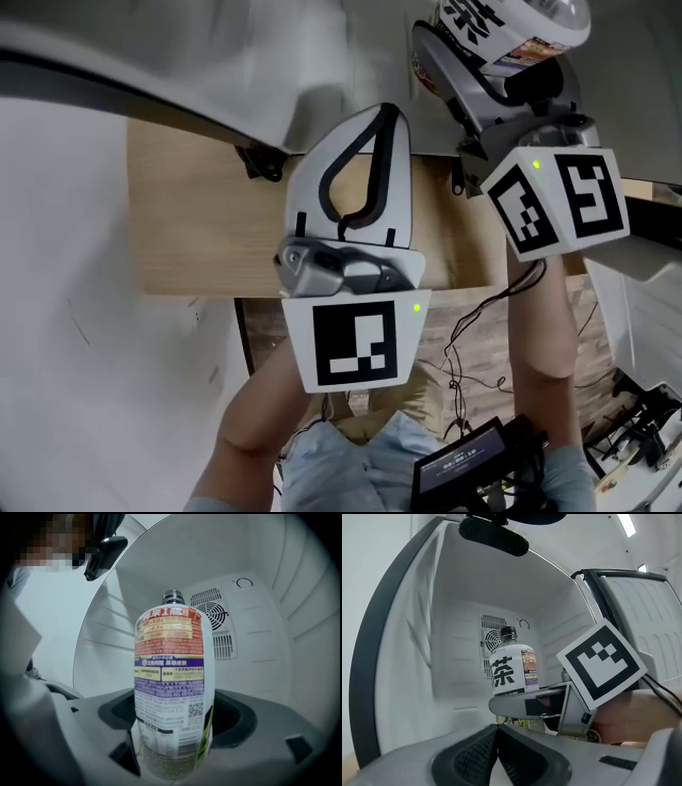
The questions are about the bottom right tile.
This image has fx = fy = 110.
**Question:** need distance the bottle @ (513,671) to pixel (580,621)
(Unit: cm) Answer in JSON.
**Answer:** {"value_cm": 25.8}

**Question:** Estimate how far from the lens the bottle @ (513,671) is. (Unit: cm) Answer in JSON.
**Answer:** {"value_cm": 15.8}

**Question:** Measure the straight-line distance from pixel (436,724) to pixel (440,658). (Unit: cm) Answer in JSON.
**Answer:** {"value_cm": 15.8}

